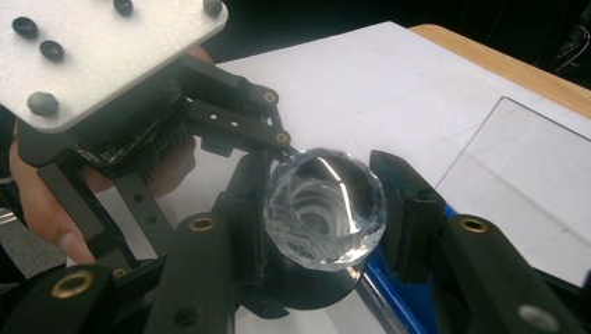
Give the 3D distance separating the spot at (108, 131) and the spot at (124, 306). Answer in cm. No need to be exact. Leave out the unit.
8
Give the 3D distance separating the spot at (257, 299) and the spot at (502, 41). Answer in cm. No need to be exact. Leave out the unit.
149
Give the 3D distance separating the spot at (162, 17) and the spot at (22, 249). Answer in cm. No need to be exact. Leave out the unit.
123
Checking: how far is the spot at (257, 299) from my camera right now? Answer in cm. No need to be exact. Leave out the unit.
11
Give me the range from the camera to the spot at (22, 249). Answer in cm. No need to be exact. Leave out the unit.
95
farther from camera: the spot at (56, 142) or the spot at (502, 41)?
spot at (502, 41)
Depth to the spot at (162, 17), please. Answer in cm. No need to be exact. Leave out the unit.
8
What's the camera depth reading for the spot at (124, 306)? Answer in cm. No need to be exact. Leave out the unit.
6
